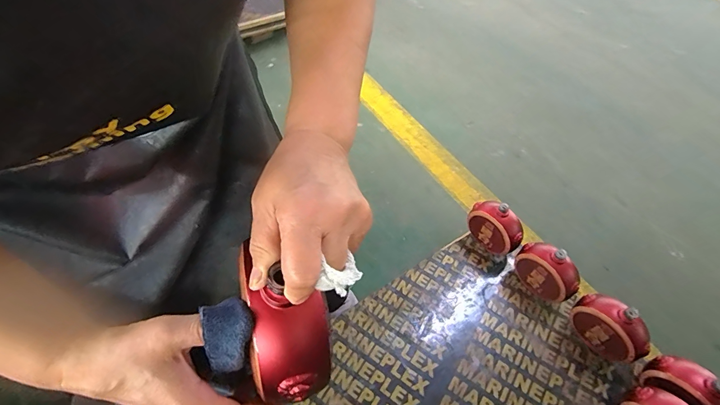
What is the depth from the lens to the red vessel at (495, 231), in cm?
89.9
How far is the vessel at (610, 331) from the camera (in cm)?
75.4
